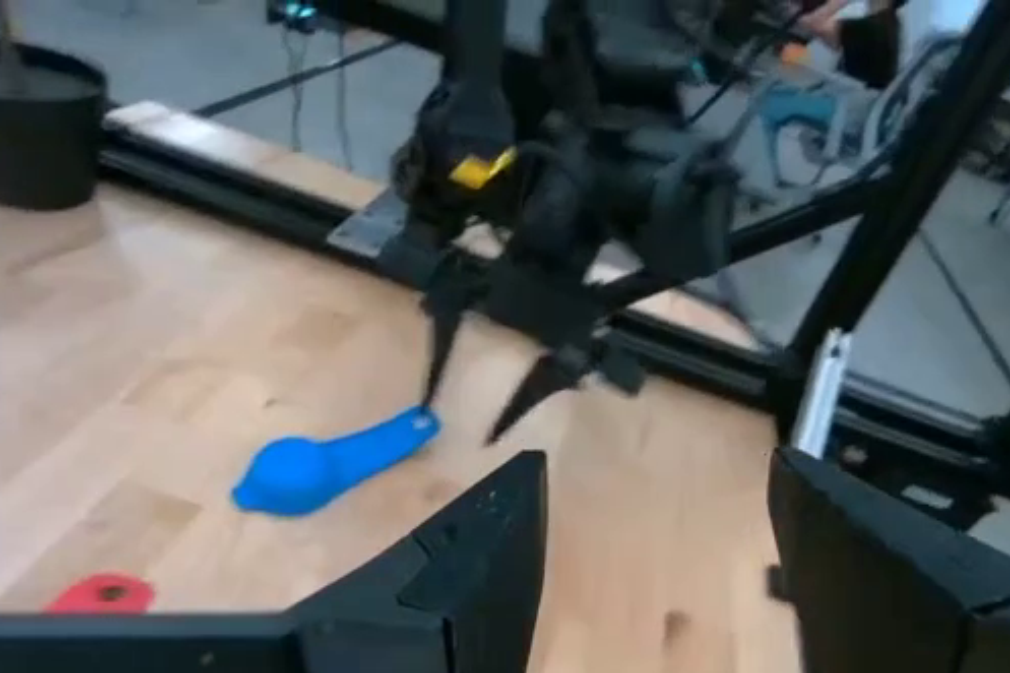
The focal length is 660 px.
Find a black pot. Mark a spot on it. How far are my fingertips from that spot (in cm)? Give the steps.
Where the fingertips would meet: pixel (653, 487), depth ~ 11.0 cm
Black pot: pixel (21, 129), depth ~ 48.4 cm
Forward = object depth - fingertip depth = 48.4 - 11.0 = 37.4 cm
Right of the fingertips ~ -43.5 cm
Down from the fingertips ~ -20.0 cm
Total distance = sqrt(forward**2 + right**2 + down**2) = sqrt(37.4**2 + (-43.5)**2 + (-20.0)**2) = 60.8 cm
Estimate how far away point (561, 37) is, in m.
0.359
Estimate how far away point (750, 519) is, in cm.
50.6
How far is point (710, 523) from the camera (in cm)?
48.8
